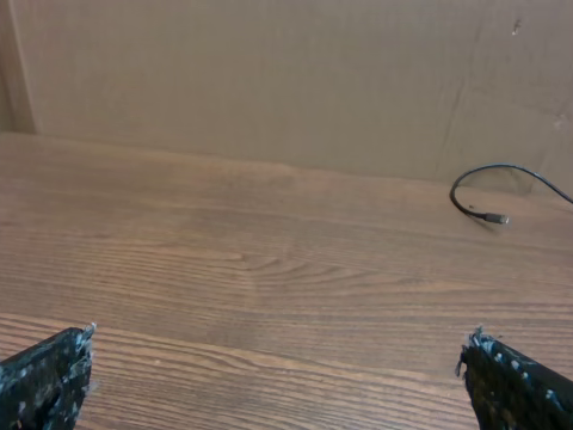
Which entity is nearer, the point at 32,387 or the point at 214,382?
the point at 32,387

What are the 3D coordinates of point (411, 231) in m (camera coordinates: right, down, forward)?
(0.153, 0.020, 0.476)

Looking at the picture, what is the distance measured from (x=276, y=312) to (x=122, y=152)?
16.53 inches

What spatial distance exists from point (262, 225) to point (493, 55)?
1.274 feet

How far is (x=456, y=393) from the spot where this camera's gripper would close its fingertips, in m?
0.246

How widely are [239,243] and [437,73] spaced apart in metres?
0.366

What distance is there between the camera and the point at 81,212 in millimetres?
456

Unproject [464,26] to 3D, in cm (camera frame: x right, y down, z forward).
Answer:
(23.6, -24.8, 51.0)

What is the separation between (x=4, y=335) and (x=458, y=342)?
1.200 ft

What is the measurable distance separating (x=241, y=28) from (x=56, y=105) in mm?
339

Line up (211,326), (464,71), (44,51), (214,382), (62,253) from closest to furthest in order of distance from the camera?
(214,382)
(211,326)
(62,253)
(464,71)
(44,51)

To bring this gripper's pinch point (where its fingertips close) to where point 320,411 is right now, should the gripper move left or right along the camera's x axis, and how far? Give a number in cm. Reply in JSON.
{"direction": "right", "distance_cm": 2.5}

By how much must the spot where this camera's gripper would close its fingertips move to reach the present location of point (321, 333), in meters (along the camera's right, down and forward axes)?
(0.031, 0.065, 0.227)

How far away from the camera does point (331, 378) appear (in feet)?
0.939

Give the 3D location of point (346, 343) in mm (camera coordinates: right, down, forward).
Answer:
(49, 105, 316)

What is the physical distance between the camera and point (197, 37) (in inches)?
21.93

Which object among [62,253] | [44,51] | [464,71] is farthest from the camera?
[44,51]

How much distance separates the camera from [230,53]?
0.562m

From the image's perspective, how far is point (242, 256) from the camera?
40.6 cm

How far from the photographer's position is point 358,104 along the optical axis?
0.574m

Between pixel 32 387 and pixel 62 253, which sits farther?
pixel 62 253

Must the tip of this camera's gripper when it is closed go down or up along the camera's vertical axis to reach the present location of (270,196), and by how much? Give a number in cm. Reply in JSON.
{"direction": "up", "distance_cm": 5.9}

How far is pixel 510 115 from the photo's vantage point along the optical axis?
0.555 metres

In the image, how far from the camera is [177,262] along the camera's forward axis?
390 millimetres

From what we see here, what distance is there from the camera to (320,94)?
0.574 m

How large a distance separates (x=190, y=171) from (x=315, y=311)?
32.2 cm

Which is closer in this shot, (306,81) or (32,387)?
(32,387)
